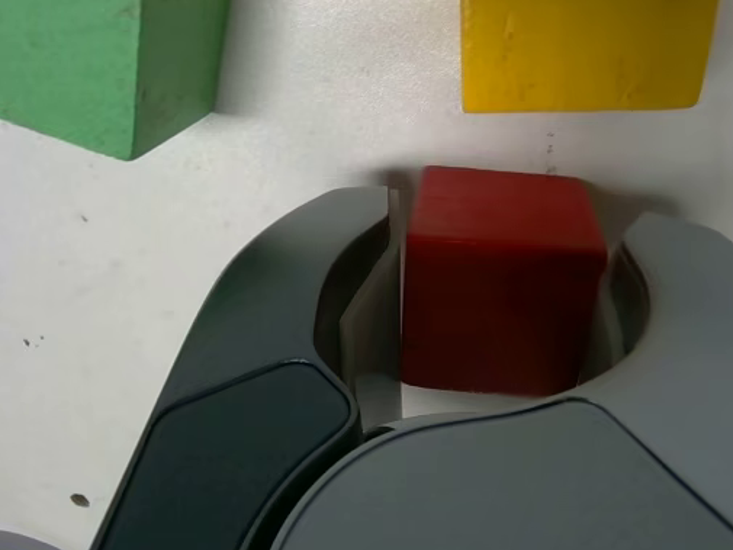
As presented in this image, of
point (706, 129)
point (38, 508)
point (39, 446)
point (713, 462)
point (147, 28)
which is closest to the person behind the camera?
point (713, 462)

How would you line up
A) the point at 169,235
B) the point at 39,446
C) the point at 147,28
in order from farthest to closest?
1. the point at 39,446
2. the point at 169,235
3. the point at 147,28

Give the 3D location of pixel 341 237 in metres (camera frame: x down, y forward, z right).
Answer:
(-0.007, 0.100, -0.004)

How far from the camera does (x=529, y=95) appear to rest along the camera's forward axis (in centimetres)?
10.8

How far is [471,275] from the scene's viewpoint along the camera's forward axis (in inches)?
4.46

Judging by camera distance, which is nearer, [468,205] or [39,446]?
[468,205]

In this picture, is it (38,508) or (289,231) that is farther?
(38,508)

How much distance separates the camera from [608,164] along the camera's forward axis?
135 mm

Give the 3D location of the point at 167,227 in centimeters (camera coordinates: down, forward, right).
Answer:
(-1.4, 16.9, -5.9)

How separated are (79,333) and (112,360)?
15 mm

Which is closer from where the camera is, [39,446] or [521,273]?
[521,273]

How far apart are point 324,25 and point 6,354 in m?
0.173

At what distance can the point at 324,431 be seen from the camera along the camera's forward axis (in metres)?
0.068

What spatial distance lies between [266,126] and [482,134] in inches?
2.18

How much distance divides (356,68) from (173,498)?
0.105 meters

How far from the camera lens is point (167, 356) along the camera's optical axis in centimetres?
19.8

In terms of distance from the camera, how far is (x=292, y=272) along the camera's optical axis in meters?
0.093

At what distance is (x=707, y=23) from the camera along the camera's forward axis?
0.097 metres

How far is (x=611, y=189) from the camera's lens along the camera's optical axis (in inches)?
5.45

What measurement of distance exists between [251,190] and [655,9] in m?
0.105

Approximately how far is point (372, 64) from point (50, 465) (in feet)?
0.722

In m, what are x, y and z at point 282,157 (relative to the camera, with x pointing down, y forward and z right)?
(-0.031, 0.151, -0.022)

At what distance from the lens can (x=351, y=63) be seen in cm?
13.4
